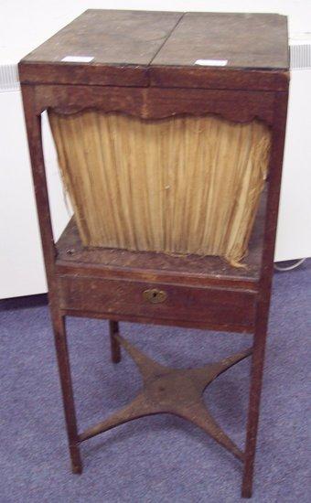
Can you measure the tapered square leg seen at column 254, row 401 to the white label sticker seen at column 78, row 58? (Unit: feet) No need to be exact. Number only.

2

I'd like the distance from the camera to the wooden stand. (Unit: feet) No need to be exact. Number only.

5

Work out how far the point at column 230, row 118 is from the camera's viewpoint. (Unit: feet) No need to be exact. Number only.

5

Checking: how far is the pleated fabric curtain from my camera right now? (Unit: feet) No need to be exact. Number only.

5

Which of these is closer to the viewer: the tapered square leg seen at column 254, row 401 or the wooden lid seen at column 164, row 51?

wooden lid

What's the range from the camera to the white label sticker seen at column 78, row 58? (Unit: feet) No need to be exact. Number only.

5

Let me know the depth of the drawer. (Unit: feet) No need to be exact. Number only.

5

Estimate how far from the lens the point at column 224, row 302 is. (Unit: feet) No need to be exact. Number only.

5

